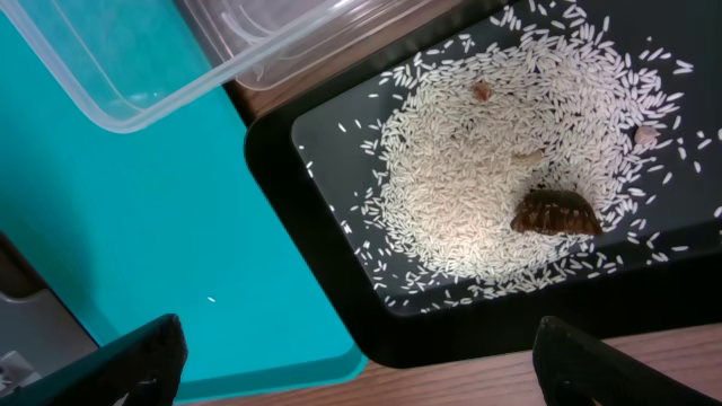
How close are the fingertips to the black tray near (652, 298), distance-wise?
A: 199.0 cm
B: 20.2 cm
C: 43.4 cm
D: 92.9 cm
B
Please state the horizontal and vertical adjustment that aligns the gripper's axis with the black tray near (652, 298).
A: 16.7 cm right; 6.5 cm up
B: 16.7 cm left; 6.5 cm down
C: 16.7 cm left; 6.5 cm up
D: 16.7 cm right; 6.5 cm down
D
